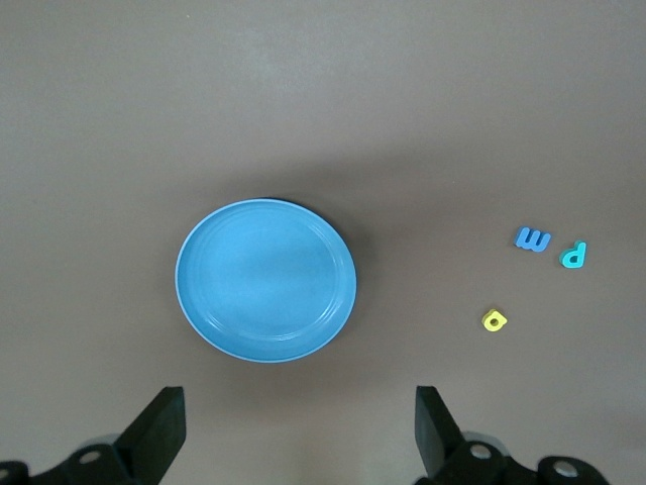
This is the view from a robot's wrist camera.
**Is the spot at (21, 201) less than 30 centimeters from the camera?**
no

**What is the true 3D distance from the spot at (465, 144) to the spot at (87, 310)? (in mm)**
466 millimeters

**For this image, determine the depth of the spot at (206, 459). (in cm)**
53.8 centimeters

